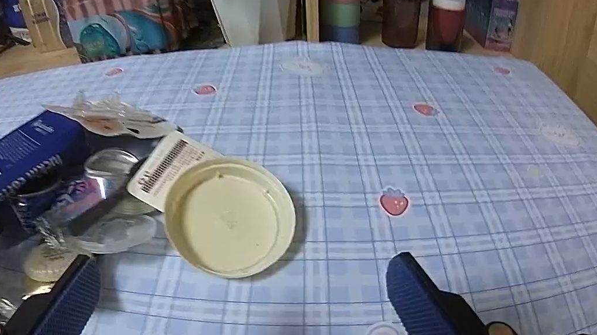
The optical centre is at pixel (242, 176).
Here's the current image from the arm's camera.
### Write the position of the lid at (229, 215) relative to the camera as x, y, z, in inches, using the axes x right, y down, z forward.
(-0.4, 1.6, 10.3)

